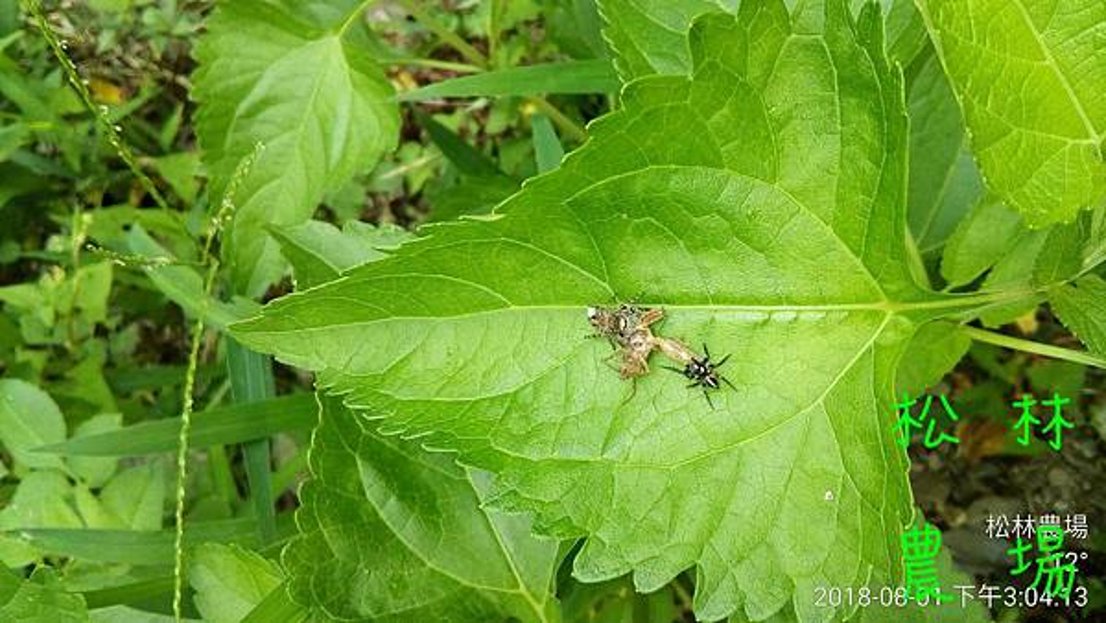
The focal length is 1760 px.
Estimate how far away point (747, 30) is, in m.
0.300
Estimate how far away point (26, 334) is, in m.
0.479
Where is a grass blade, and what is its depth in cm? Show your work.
Location: (201, 428)
Edges: (35, 450), (316, 410)
Span in pixels = √((316 − 35)² + (450 − 410)²) = 284 px
Actual span ≈ 6.4 cm
Depth = focal length × actual span / span in pixels = 1760 × 6.4 / 284 = 39.7 cm
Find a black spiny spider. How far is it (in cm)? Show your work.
Location: (705, 373)
Edges: (666, 365), (736, 387)
Span in pixels = √((736 − 666)² + (387 − 365)²) = 73 px
Actual span ≈ 1.3 cm
Depth = focal length × actual span / span in pixels = 1760 × 1.3 / 73 = 31.3 cm
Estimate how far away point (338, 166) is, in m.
0.415
